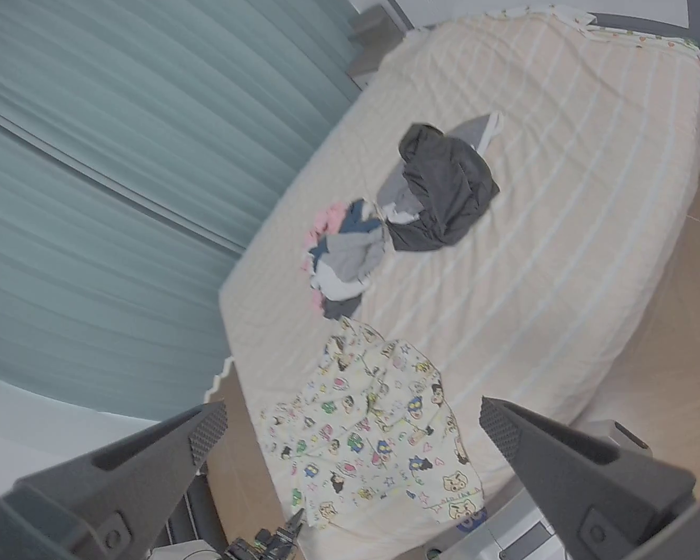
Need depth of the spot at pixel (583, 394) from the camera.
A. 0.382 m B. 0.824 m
A
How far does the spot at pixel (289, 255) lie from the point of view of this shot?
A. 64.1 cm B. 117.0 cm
B
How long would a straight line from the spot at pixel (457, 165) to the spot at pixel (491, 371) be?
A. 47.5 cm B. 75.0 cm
A
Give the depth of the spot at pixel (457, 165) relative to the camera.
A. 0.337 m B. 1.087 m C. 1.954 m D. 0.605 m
D
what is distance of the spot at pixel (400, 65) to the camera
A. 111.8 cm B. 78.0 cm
A
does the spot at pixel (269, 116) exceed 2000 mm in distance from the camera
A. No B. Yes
A
